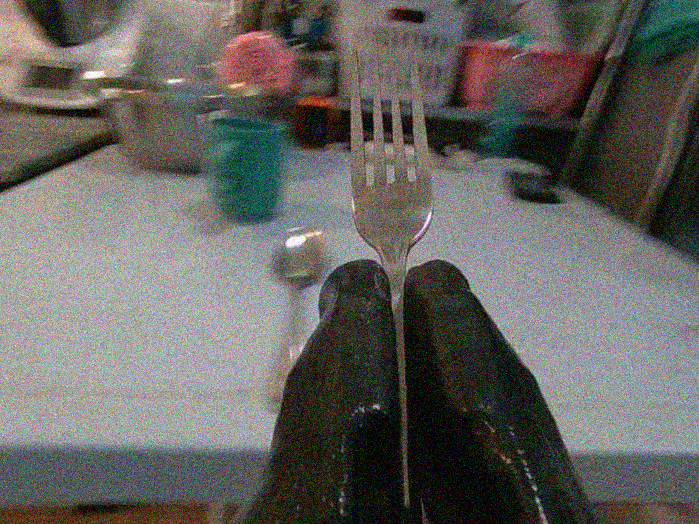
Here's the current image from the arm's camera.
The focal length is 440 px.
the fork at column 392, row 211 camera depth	12.0 cm
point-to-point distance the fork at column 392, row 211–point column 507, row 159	78.4 cm
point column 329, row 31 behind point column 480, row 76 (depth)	16.0 cm
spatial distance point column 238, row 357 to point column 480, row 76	79.4 cm
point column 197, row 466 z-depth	21.6 cm
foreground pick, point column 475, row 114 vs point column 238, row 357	point column 238, row 357
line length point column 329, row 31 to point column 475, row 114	40.5 cm
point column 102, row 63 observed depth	89.2 cm
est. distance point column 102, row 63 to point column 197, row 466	93.5 cm
